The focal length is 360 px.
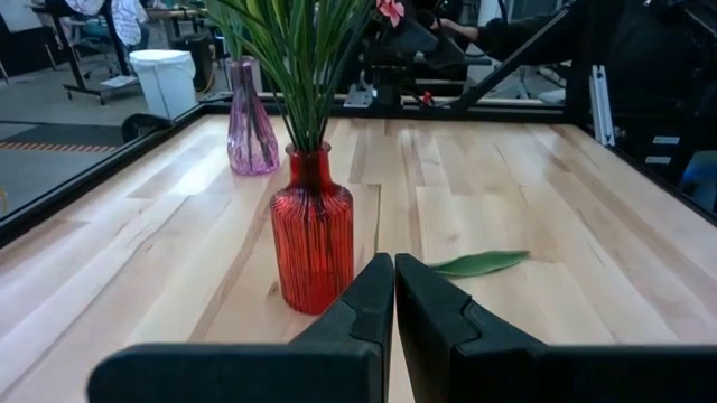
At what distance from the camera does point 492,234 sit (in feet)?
1.222

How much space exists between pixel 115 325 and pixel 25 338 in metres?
0.058

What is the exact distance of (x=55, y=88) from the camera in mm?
4086

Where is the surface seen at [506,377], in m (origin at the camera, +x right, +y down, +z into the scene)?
(0.016, 0.020, 0.041)

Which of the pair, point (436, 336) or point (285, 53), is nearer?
point (436, 336)

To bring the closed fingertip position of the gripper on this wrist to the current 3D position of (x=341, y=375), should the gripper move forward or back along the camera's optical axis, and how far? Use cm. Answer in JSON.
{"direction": "back", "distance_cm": 7.4}

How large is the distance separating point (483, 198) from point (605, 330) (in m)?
0.201

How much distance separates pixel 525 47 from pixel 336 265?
57.3 centimetres

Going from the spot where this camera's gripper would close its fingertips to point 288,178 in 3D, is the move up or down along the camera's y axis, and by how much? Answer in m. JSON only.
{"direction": "up", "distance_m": 0.054}

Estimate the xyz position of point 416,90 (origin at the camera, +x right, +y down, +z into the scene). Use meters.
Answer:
(0.108, -0.227, 0.716)

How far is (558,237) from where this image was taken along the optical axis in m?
0.367

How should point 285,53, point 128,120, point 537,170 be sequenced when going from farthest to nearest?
1. point 128,120
2. point 537,170
3. point 285,53

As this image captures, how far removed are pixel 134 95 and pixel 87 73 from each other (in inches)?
27.58

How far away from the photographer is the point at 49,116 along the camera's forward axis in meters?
3.306

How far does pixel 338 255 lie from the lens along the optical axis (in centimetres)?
26.1

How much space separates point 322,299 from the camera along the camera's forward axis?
10.74 inches

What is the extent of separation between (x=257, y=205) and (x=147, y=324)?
0.179 metres

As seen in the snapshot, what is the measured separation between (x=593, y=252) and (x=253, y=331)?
317mm

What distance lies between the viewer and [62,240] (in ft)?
1.168

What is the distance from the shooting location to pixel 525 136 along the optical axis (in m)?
0.631

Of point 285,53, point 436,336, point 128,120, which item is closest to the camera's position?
point 436,336

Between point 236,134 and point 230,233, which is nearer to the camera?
point 230,233

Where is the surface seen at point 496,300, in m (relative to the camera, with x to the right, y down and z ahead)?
(0.109, 0.077, 0.292)

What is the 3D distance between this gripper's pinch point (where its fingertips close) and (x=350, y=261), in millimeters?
169

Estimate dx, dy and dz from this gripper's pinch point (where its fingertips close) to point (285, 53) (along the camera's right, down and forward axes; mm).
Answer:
(-50, -97, 77)

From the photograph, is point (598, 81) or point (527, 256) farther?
point (598, 81)

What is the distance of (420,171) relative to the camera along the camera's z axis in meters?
0.501
